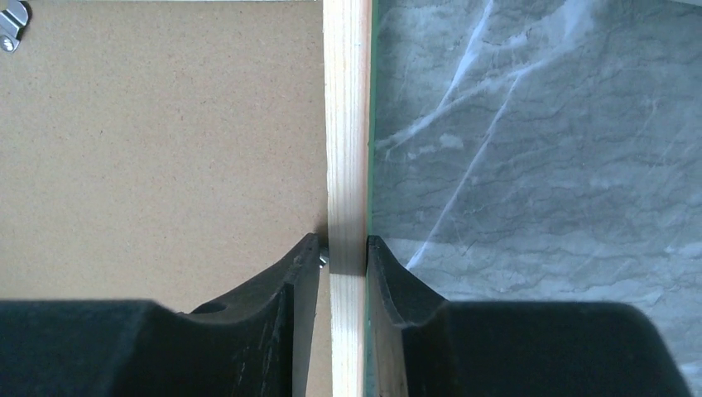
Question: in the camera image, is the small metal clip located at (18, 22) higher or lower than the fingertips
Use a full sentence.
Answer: In the camera image, the small metal clip located at (18, 22) appears higher than the fingertips.

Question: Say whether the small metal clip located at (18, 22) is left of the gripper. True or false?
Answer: true

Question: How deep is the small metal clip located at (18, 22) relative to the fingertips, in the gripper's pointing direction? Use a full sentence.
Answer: The forward distance from the fingertips along the approach axis to the small metal clip located at (18, 22) is 6.4 cm.

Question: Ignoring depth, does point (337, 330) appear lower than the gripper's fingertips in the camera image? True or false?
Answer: True.

